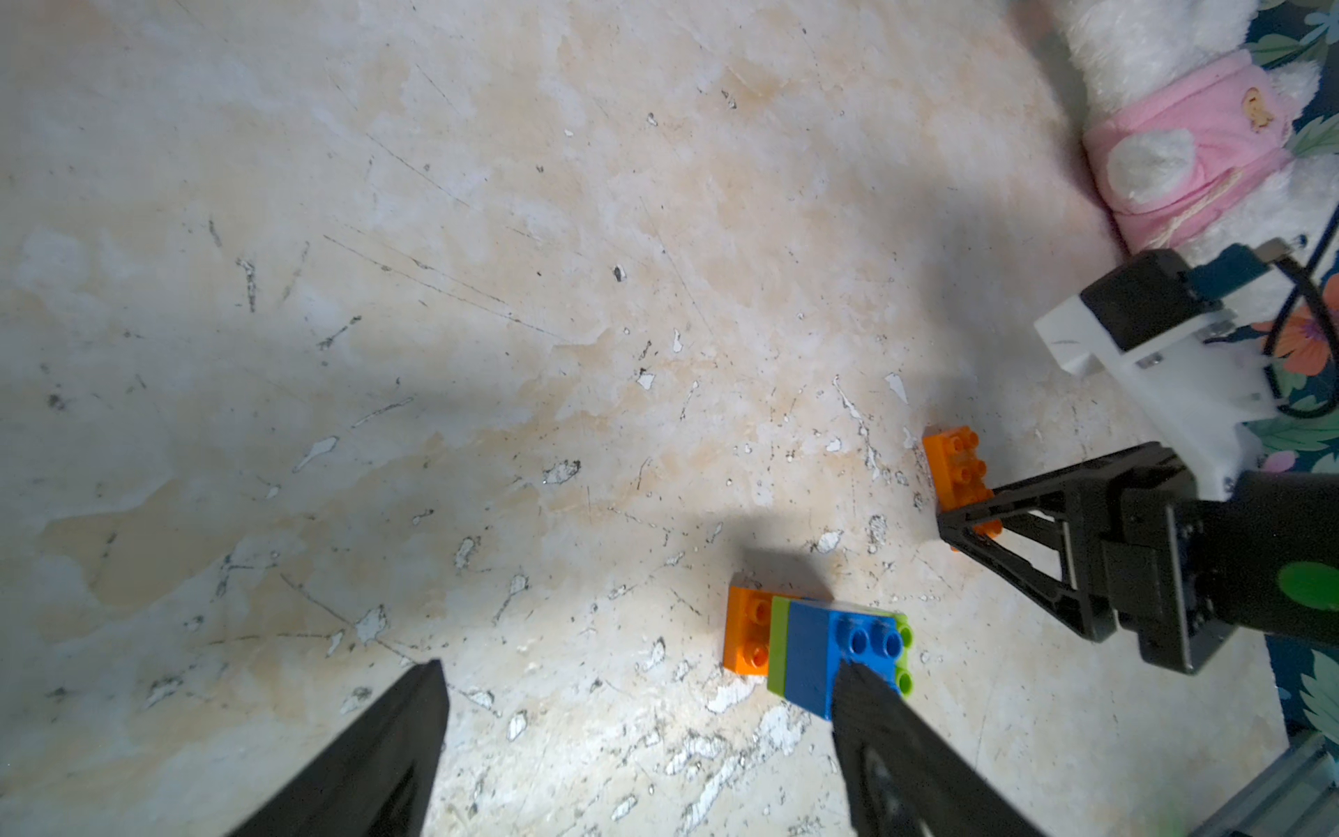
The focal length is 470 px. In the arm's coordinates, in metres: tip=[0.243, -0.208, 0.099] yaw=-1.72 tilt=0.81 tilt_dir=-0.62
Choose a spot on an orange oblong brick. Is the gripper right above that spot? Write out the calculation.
Orange oblong brick: pixel (950, 448)
Going straight down, the gripper lands at: (544, 620)
Gap right in the picture: about 0.225 m
Gap up in the picture: about 0.073 m
Picture right, in the arm's axes = (cos(yaw), sin(yaw)) = (cos(-1.72), sin(-1.72)) = (-0.149, -0.989)
Picture up, in the arm's axes = (-sin(yaw), cos(yaw)) = (0.989, -0.149)
Move = gap right * picture right + gap up * picture up = 0.225 * (-0.149, -0.989) + 0.073 * (0.989, -0.149) = (0.039, -0.233) m
Target = tip + move = (0.243, -0.208) + (0.039, -0.233) = (0.282, -0.441) m
Length of the move = sqrt(0.039^2 + (-0.233)^2) = 0.236 m
Lined up (within 0.02 m)? 0.236 >= 0.02, so no
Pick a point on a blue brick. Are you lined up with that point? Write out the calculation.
Blue brick: pixel (830, 635)
Going straight down, the gripper lands at: (544, 620)
Gap right in the picture: about 0.080 m
Gap up in the picture: about -0.002 m
Picture right, in the arm's axes = (cos(yaw), sin(yaw)) = (cos(-1.72), sin(-1.72)) = (-0.149, -0.989)
Picture up, in the arm's axes = (-sin(yaw), cos(yaw)) = (0.989, -0.149)
Move = gap right * picture right + gap up * picture up = 0.080 * (-0.149, -0.989) + (-0.002) * (0.989, -0.149) = (-0.014, -0.079) m
Target = tip + move = (0.243, -0.208) + (-0.014, -0.079) = (0.229, -0.287) m
Length of the move = sqrt((-0.014)^2 + (-0.079)^2) = 0.080 m
Lined up (within 0.02 m)? 0.080 >= 0.02, so no
